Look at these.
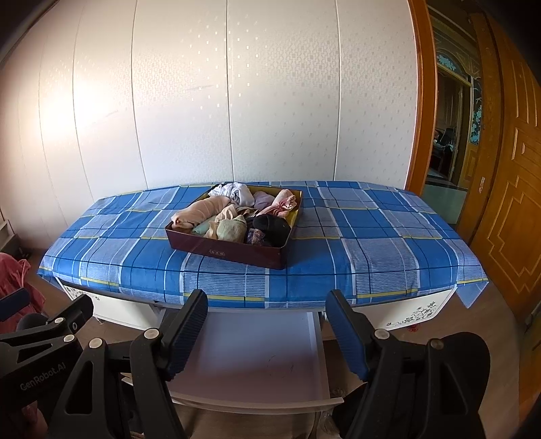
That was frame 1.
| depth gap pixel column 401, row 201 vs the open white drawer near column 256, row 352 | 14.1 centimeters |
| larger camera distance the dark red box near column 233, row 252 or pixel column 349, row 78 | pixel column 349, row 78 |
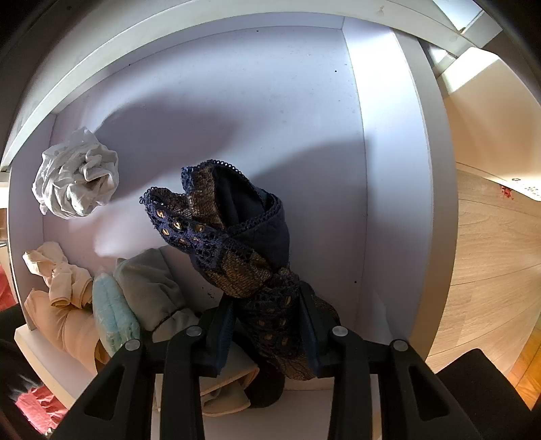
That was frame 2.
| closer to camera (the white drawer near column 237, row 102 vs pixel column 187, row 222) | pixel column 187, row 222 |
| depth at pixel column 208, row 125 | 13.7 centimeters |
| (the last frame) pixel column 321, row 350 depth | 7.3 centimeters |
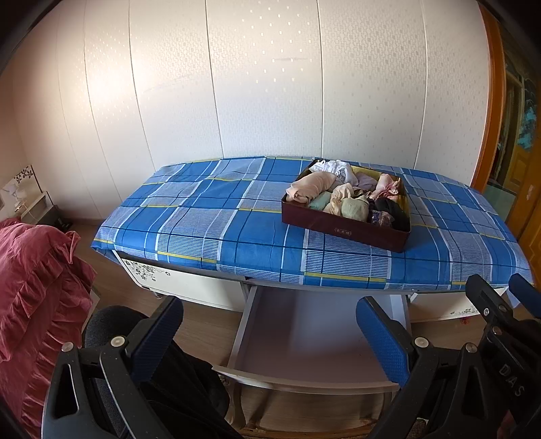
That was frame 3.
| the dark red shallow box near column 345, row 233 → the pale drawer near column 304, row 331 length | 31.2 centimeters |
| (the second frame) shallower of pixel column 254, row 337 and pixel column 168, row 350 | pixel column 168, row 350 |
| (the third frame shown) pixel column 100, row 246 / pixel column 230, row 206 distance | 46.6 centimeters |
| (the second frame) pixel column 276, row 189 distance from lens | 13.8 centimeters |
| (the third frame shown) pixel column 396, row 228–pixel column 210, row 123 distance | 76.2 centimeters |
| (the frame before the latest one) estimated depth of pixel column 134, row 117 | 14.1 centimeters |
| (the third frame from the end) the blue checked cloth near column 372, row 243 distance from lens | 46.5 centimeters |
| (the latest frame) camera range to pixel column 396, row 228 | 36.7 centimeters |
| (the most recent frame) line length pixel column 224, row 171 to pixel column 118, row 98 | 74.7 centimeters |
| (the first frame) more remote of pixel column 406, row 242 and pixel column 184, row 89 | pixel column 184, row 89 |
